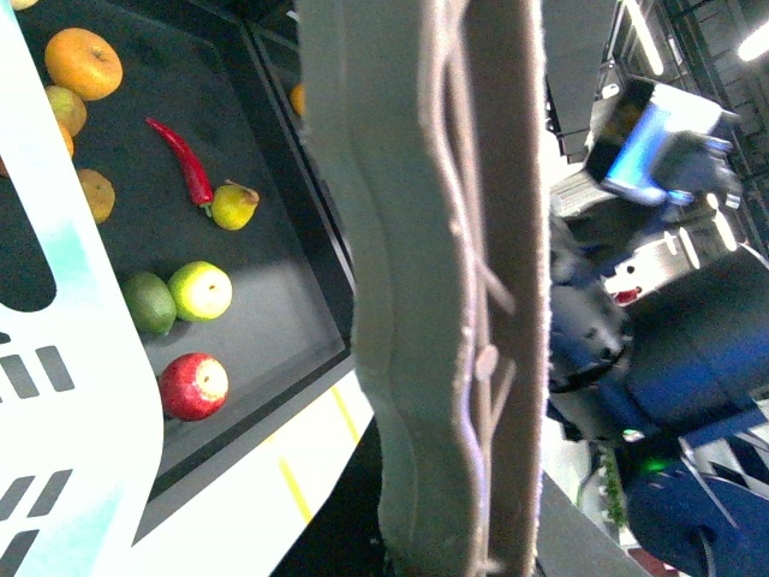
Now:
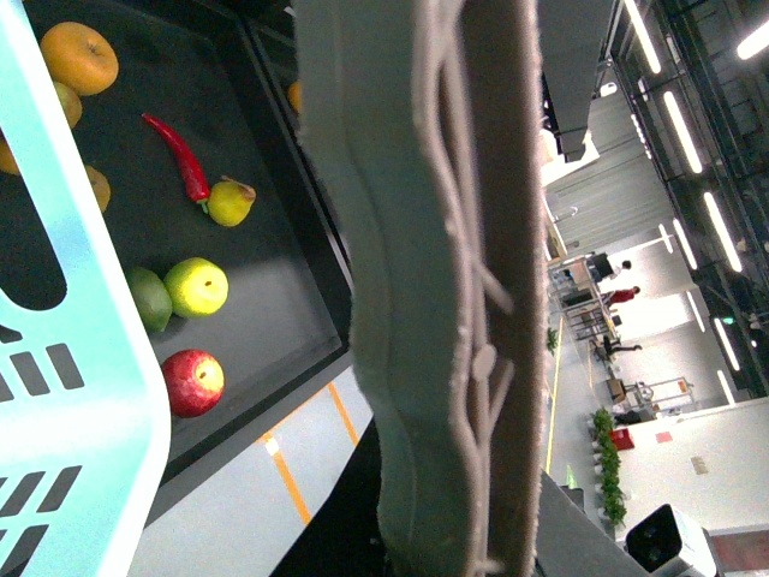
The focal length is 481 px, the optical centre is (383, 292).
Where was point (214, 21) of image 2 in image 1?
[217, 25]
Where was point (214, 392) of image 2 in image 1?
[218, 395]
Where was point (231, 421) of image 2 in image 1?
[235, 424]
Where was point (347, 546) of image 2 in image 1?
on the gripper
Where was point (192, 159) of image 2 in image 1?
[196, 163]
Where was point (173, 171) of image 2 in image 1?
[177, 175]
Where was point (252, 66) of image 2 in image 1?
[255, 70]
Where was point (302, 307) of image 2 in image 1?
[305, 310]
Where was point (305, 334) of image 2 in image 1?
[309, 337]
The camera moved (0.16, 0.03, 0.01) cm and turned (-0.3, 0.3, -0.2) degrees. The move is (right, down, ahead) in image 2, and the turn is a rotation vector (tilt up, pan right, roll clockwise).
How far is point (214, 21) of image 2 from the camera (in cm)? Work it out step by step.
Same point in image 1: (217, 25)
Lens distortion: small
Without the rotation = (217, 25) rotated by (0.3, -0.3, 0.2) degrees = (215, 21)
Shift in x = 215 - 214 = 1 px, too small to triangulate
Depth ≈ 87.9 cm
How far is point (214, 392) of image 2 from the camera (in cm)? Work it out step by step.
Same point in image 1: (218, 395)
Lens distortion: small
Without the rotation = (218, 395) rotated by (0.3, -0.3, 0.2) degrees = (215, 392)
Shift in x = 215 - 214 = 1 px, too small to triangulate
Depth ≈ 56.4 cm
